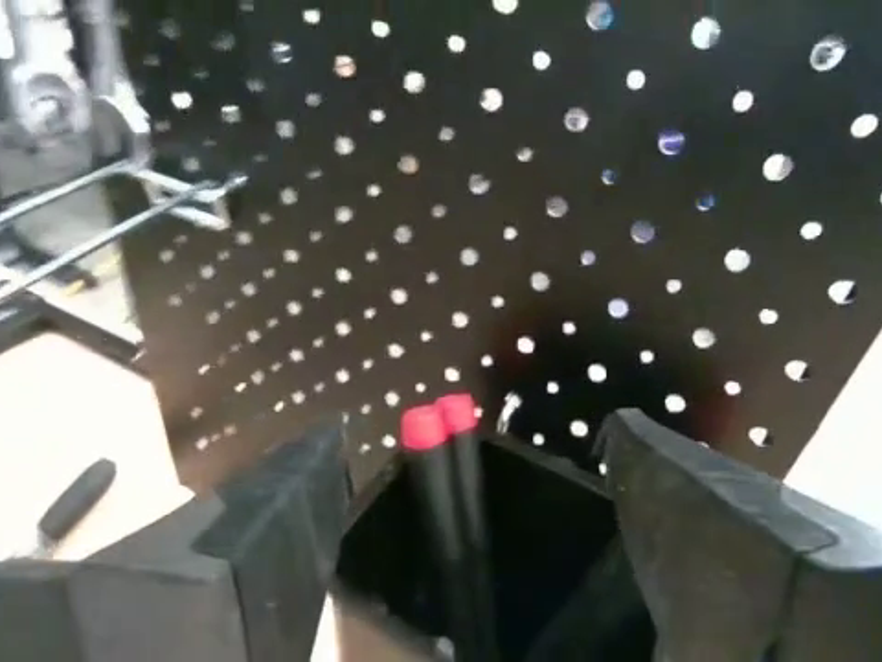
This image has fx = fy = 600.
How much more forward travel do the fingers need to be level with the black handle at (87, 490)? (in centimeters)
Around 24.4 centimeters forward.

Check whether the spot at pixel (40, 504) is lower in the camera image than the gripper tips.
Yep.

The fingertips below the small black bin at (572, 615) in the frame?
Nope.

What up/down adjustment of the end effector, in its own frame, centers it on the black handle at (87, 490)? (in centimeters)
Move the gripper 18.8 centimeters down.

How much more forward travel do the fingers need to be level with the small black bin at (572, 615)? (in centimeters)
Around 4.6 centimeters forward.

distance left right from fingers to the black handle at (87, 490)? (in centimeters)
It comes to 24.3 centimeters to the left.

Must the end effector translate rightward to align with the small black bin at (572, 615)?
yep

